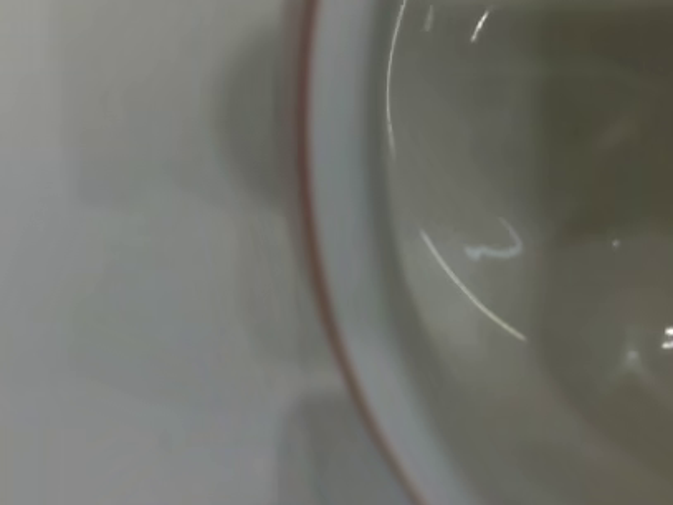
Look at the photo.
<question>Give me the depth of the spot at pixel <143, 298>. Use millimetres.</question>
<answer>175</answer>
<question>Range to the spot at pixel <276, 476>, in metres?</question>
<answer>0.18</answer>
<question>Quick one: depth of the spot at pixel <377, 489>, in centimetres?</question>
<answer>18</answer>
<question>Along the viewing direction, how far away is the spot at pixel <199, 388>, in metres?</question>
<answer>0.18</answer>
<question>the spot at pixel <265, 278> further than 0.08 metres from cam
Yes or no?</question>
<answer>Yes.</answer>
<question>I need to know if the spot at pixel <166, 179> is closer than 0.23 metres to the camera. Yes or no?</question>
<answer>Yes.</answer>
